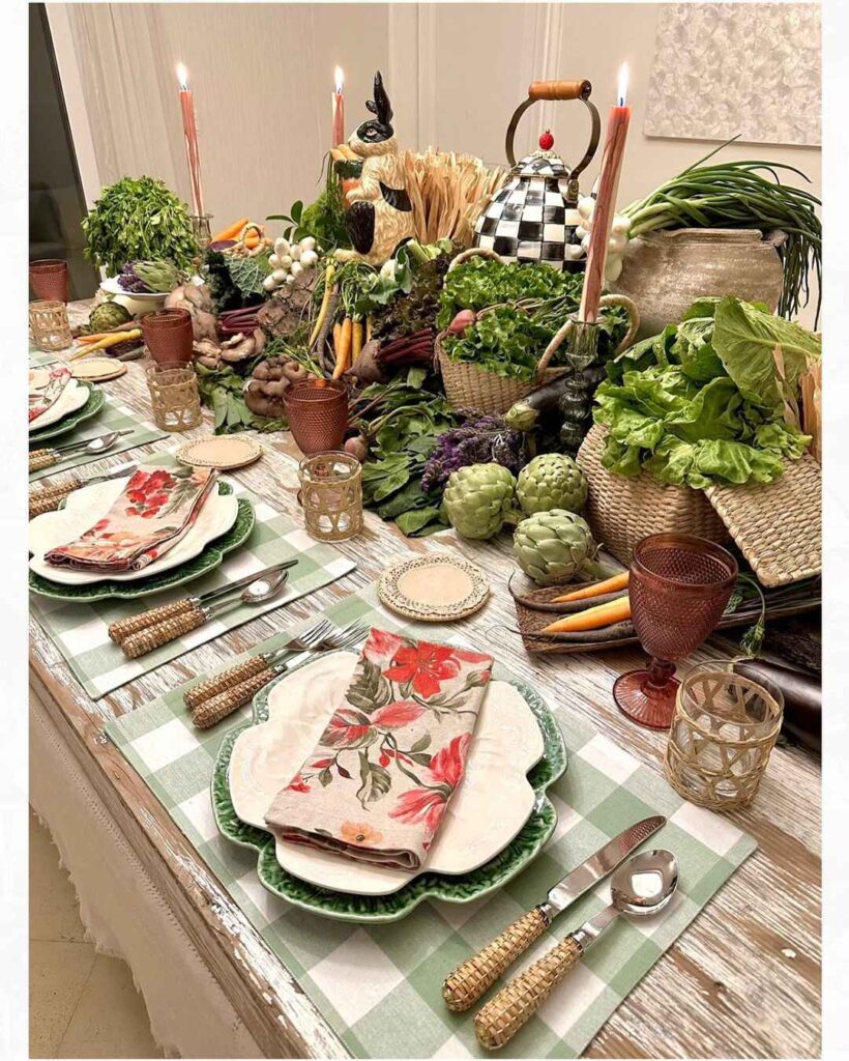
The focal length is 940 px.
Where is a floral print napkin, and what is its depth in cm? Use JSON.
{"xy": [388, 754], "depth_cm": 77.6}
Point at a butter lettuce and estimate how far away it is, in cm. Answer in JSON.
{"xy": [708, 398], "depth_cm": 96.6}
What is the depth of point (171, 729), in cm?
85.2
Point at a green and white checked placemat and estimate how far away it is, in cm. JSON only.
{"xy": [239, 563], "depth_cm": 109.4}
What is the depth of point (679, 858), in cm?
74.1
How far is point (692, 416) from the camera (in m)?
0.966
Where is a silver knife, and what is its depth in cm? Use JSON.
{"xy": [539, 917], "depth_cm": 68.7}
